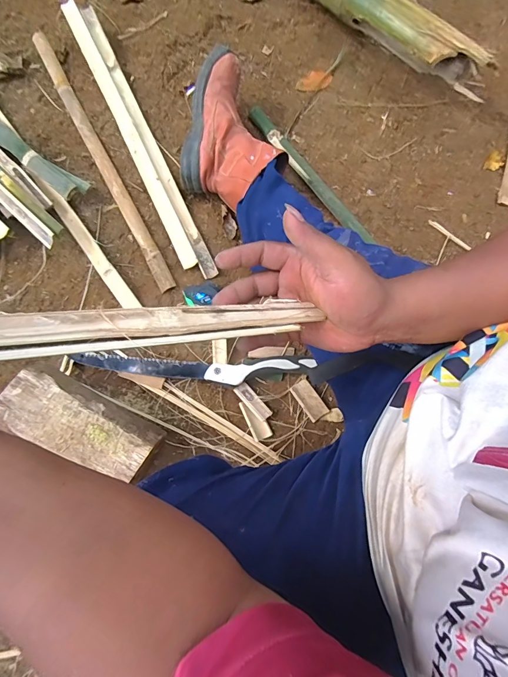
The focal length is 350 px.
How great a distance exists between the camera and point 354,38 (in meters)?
0.94

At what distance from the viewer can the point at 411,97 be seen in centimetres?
90.3

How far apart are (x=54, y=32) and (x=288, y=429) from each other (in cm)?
123.6

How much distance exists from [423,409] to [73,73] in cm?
115.1

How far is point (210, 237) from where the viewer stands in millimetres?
807

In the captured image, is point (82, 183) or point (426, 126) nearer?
point (82, 183)

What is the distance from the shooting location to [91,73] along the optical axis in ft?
2.91

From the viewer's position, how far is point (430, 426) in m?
0.25

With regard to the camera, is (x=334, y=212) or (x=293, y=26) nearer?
(x=334, y=212)

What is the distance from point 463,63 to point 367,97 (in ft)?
0.68

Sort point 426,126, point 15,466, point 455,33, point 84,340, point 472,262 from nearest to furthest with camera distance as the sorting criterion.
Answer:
point 15,466 < point 84,340 < point 472,262 < point 455,33 < point 426,126

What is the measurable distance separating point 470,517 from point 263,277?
0.23 meters

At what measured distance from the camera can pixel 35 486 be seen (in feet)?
0.63

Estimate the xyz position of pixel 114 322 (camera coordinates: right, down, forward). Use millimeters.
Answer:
(-91, -10, 231)

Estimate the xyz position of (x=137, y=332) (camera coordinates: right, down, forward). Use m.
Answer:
(-0.077, -0.004, 0.233)

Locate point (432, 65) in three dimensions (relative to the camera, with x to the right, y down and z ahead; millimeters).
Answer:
(409, -627, 810)

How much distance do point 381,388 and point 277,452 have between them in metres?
0.35

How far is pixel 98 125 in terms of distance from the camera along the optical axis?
85.9cm

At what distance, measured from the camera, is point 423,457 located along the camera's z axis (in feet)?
0.80

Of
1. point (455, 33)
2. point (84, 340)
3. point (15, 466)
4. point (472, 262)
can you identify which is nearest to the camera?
point (15, 466)

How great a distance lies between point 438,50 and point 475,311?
31.05 inches

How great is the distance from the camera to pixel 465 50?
73.2cm
